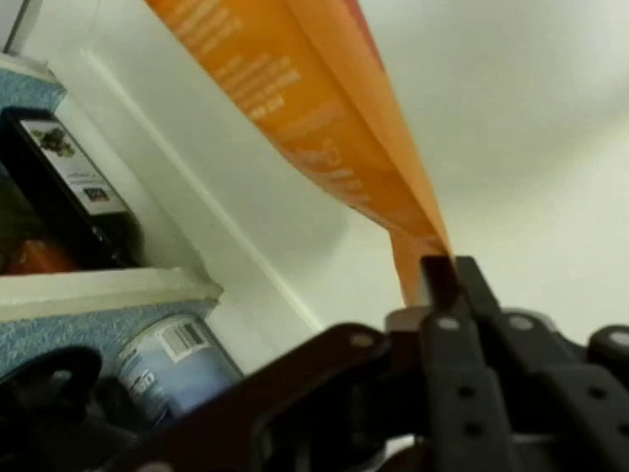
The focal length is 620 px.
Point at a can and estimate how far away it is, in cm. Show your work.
Position in the image: (176, 370)
Edge pixels: (132, 397), (215, 338)
Size in the image = √((215 - 132)² + (397 - 338)²) = 102 px
Actual size ≈ 8.4 cm
Depth = focal length × actual size / size in the image = 620 × 8.4 / 102 = 51.1 cm
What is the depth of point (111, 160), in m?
0.636
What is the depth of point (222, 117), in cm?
52.3
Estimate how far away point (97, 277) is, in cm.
45.3
